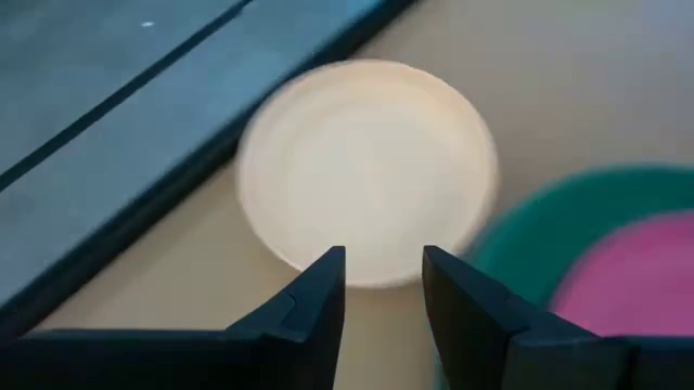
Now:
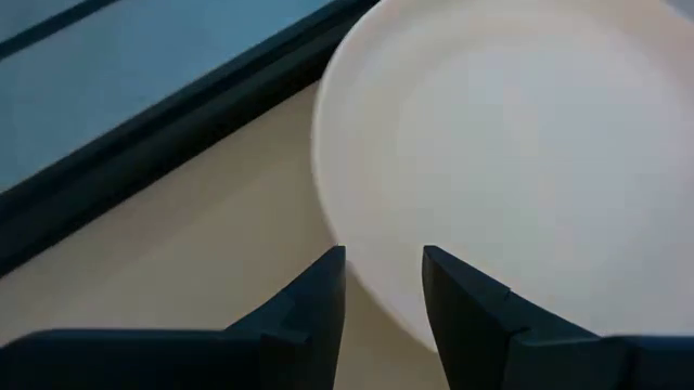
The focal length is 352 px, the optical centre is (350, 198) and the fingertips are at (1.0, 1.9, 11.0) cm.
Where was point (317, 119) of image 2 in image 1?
[242, 174]
